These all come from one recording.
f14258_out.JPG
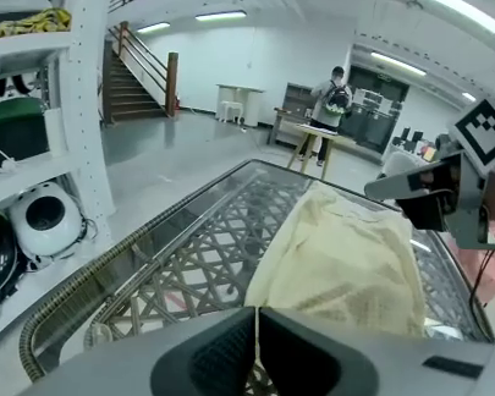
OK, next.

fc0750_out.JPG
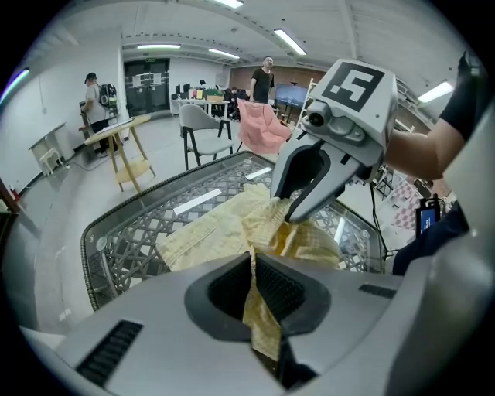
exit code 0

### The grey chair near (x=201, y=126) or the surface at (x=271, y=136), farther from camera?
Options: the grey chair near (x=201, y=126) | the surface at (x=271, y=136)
the surface at (x=271, y=136)

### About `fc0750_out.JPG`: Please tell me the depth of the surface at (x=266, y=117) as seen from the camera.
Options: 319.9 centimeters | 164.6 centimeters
164.6 centimeters

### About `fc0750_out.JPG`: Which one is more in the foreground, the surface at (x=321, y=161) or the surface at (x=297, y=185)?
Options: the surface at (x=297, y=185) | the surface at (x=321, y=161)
the surface at (x=321, y=161)

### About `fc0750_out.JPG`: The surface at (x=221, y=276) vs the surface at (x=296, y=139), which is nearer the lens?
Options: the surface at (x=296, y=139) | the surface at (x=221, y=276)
the surface at (x=221, y=276)

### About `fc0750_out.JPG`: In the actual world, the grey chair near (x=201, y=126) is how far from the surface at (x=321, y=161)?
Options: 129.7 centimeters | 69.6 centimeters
129.7 centimeters

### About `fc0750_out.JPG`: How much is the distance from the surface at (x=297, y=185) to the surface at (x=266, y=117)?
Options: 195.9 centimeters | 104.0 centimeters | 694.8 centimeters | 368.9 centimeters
195.9 centimeters

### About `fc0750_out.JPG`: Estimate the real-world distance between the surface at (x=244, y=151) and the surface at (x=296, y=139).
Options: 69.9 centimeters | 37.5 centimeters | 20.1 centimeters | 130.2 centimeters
37.5 centimeters

